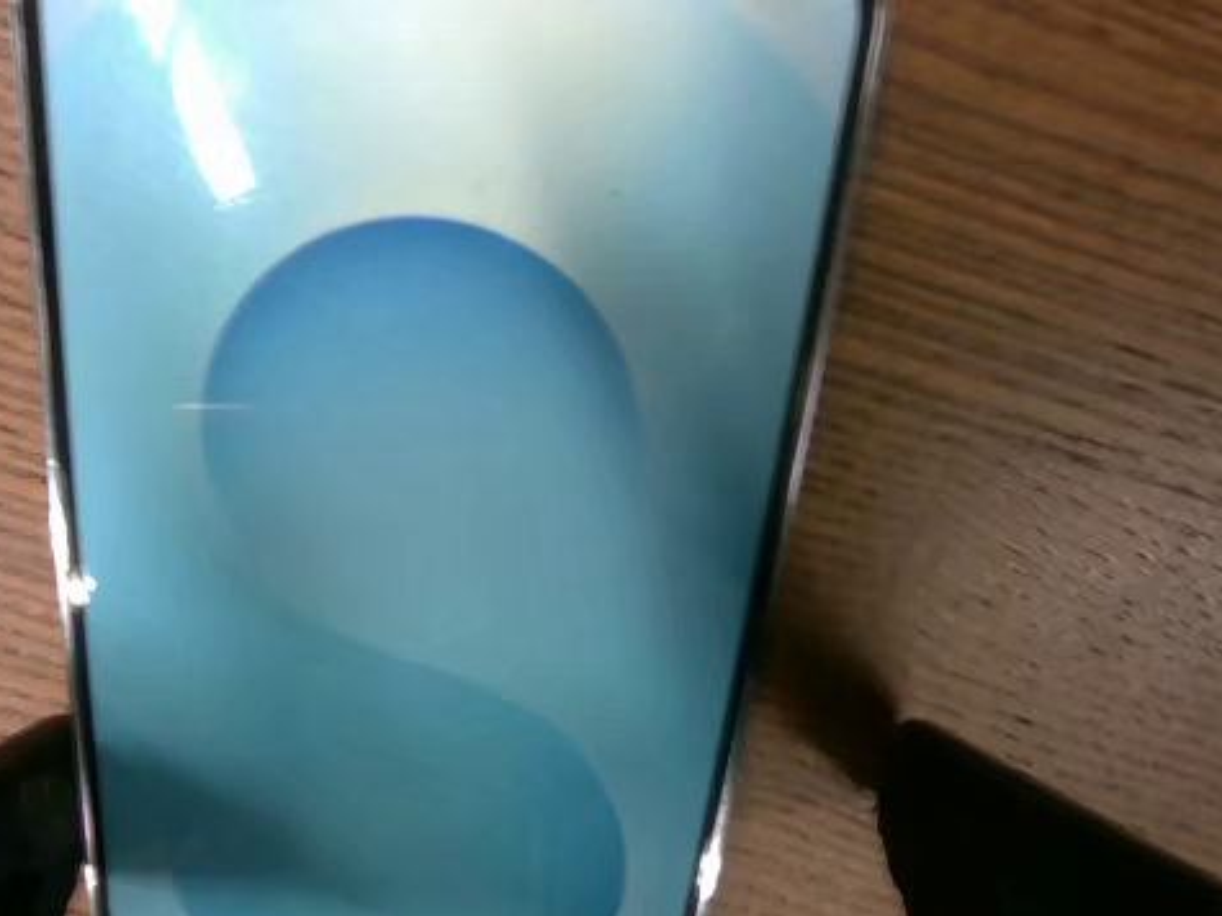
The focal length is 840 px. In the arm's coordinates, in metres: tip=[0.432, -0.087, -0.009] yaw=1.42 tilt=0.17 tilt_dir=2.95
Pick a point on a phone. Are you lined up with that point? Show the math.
Phone: at (436, 227)
Spot straight below the gripper: (494, 759)
Error right in the image ≈ -0.006 m
Error up in the image ≈ 0.058 m
Image right, in the arm's axes = (cos(yaw), sin(yaw)) = (cos(1.42), sin(1.42)) = (0.150, 0.989)
Image up, in the arm's axes = (-sin(yaw), cos(yaw)) = (-0.989, 0.150)
Move = error right × image right + error up × image up = -0.006 × (0.150, 0.989) + 0.058 × (-0.989, 0.150) = (-0.058, 0.003) m
New position = tip + move = (0.432, -0.087) + (-0.058, 0.003) = (0.374, -0.084) m
Distance to move = √((-0.058)² + 0.003²) = 0.058 m
Lined up (within 0.02 m)? 0.058 ≥ 0.02, so no
